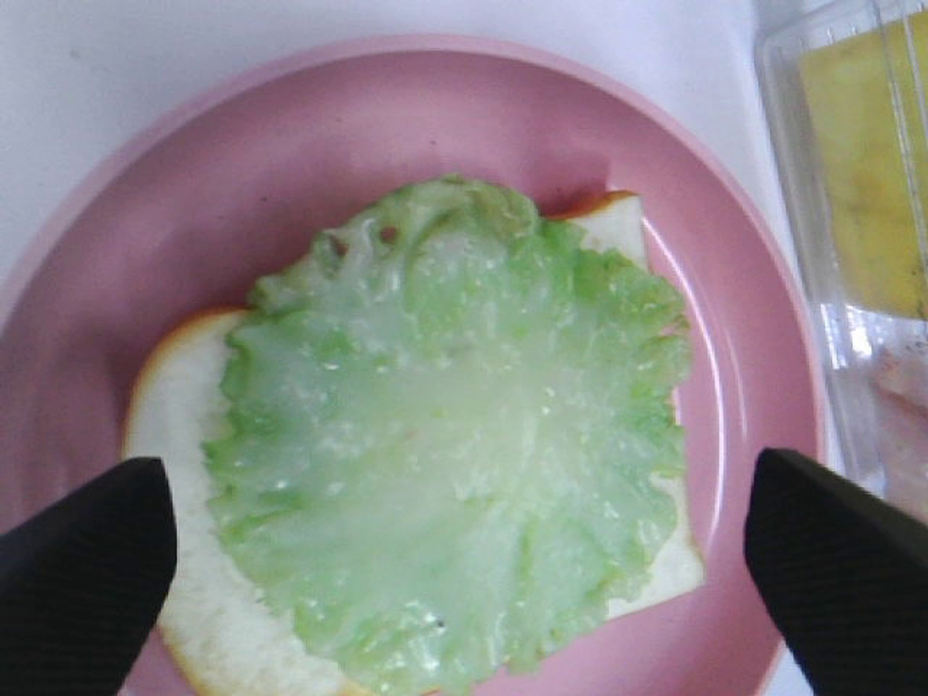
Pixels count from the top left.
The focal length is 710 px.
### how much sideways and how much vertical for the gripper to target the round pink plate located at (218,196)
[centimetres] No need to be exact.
left by 5 cm and up by 4 cm

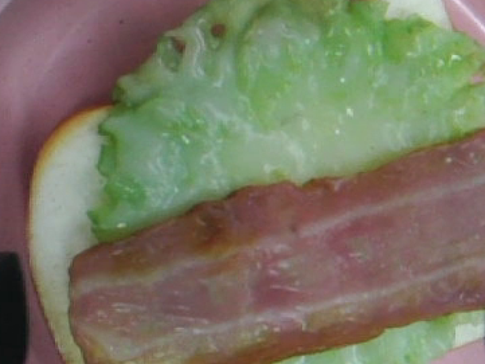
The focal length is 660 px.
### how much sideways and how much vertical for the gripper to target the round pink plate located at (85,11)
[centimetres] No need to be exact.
left by 4 cm and up by 4 cm

